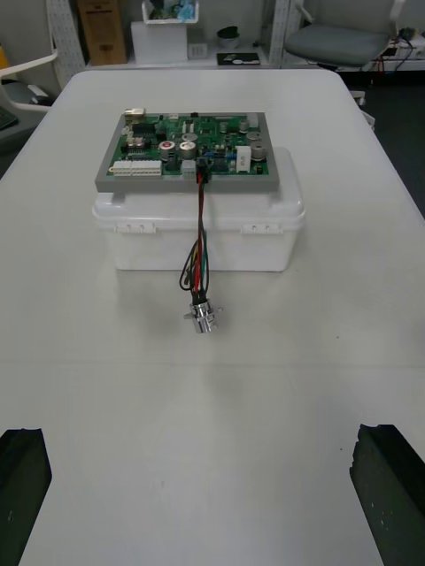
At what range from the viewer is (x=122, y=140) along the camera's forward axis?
425 millimetres

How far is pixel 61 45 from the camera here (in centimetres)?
214.8

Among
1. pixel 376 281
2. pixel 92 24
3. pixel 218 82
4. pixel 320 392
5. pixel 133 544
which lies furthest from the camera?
pixel 92 24

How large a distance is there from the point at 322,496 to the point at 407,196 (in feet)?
1.646

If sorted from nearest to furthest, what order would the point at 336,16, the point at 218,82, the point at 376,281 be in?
the point at 376,281
the point at 218,82
the point at 336,16

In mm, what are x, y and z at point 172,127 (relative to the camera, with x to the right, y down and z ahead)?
(-47, -193, 433)

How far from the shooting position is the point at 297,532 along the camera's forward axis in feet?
0.936

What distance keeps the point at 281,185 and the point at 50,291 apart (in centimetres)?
32.5

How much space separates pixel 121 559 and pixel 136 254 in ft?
1.018

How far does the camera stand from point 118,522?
291mm

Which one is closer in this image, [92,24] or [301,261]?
[301,261]

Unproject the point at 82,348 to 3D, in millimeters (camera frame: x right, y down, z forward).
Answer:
(-147, 78, 402)

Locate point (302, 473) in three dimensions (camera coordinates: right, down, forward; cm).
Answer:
(8.5, 17.6, 31.4)

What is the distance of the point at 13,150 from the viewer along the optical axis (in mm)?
1305

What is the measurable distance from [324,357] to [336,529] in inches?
6.39

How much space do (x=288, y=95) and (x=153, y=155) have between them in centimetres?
62.1

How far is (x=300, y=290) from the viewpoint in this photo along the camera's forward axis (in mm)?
456

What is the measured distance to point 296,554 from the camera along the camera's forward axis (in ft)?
0.905

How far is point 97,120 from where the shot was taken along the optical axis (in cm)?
77.5

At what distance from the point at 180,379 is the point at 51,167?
1.647 ft

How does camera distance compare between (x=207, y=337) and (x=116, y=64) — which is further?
(x=116, y=64)

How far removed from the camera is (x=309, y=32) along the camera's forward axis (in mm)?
1854

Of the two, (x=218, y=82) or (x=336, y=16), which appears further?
(x=336, y=16)
